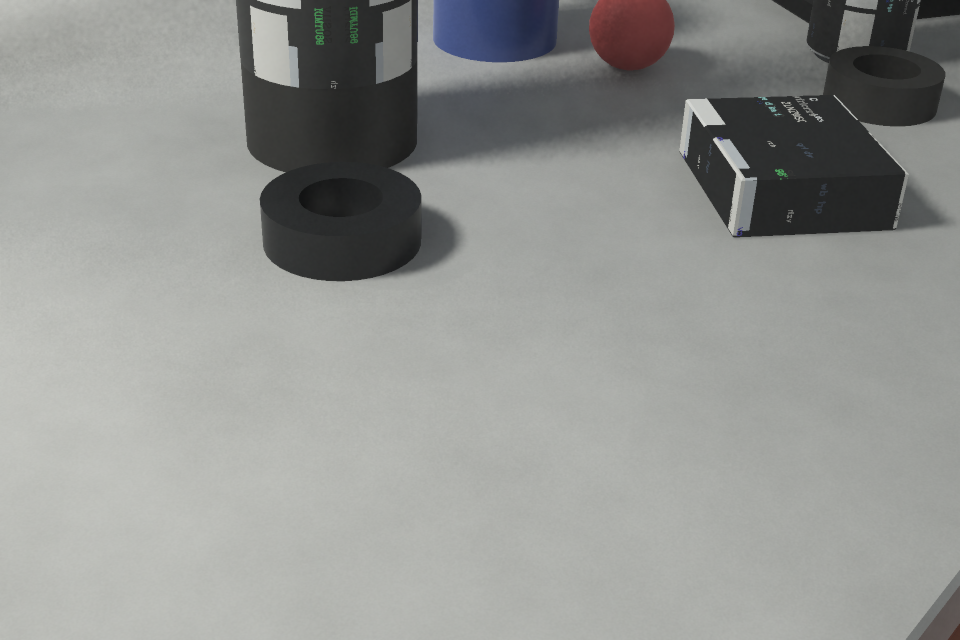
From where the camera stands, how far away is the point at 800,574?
13.85 inches

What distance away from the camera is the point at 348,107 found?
0.529 m

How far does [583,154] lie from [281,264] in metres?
0.160

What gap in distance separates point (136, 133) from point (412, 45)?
13.4 cm

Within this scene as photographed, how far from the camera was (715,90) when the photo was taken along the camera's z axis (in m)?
0.638

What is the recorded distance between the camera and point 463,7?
2.131ft

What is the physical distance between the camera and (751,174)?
50.0 cm

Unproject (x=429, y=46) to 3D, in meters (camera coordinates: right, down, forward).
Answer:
(-0.027, -0.144, 0.677)

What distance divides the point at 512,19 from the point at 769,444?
0.322 metres

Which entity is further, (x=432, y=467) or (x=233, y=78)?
(x=233, y=78)

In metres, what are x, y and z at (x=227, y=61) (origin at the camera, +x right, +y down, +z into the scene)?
(-0.128, -0.131, 0.651)

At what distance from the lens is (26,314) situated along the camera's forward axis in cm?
44.9

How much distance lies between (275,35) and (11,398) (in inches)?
7.39

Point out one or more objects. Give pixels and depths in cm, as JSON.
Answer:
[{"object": "box", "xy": [791, 166], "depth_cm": 50.7}]

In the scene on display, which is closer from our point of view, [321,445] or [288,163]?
[321,445]

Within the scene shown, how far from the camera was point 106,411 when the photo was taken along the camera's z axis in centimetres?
40.4

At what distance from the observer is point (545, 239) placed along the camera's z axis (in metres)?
0.505

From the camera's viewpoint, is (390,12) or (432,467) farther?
(390,12)
